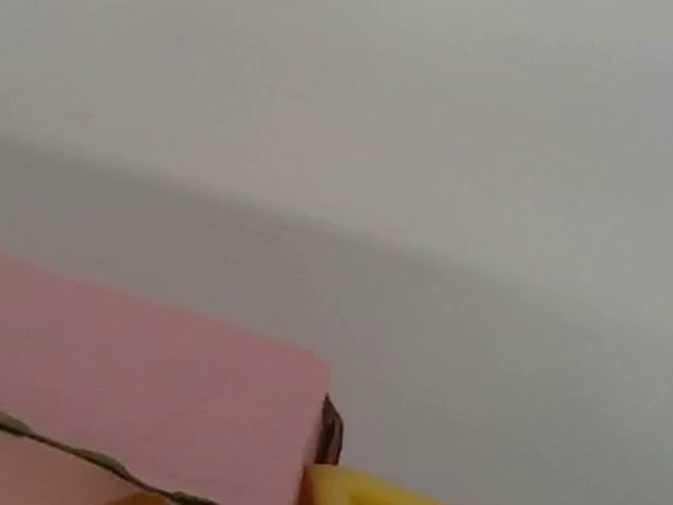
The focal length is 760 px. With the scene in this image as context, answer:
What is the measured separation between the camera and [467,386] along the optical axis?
0.208m

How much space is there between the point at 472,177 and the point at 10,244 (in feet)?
0.461

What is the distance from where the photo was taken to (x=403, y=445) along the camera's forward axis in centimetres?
20.1

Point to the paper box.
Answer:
(22, 345)

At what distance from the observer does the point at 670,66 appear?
0.253 metres

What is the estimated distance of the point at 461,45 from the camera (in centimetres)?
25.3

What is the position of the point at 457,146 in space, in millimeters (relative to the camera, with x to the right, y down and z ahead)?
(37, -33, 237)

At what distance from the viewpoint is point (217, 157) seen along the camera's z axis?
9.12 inches

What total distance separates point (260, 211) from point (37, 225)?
0.067 m

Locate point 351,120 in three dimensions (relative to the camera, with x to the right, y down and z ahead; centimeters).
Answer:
(0.4, -4.2, 23.9)

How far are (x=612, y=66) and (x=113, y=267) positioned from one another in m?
0.171

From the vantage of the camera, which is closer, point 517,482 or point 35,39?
point 517,482

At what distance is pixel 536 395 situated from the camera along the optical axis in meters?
0.208

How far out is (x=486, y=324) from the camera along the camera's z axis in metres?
0.215

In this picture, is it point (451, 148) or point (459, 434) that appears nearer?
point (459, 434)

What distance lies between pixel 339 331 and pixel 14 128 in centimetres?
12.2

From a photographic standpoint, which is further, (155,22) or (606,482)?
(155,22)

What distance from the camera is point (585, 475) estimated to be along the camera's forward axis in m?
0.201
